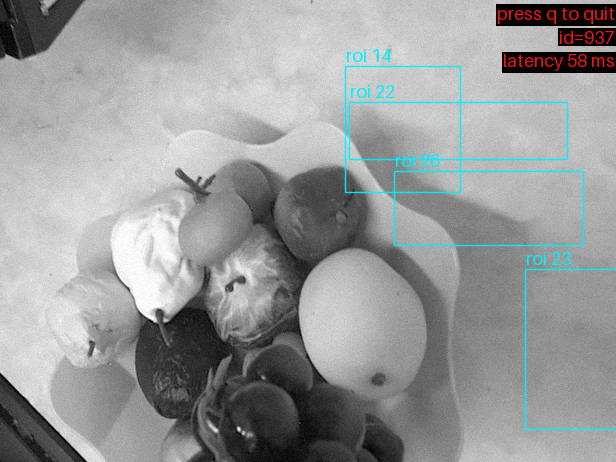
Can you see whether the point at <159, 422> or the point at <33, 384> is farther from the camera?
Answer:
point at <33, 384>
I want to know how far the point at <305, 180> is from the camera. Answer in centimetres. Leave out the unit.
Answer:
29.6
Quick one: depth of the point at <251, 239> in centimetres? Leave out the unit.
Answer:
29.9
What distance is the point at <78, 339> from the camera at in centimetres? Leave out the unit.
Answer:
28.1
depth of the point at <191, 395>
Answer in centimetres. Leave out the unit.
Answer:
28.1
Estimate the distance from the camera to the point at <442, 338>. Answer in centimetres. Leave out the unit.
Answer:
28.4
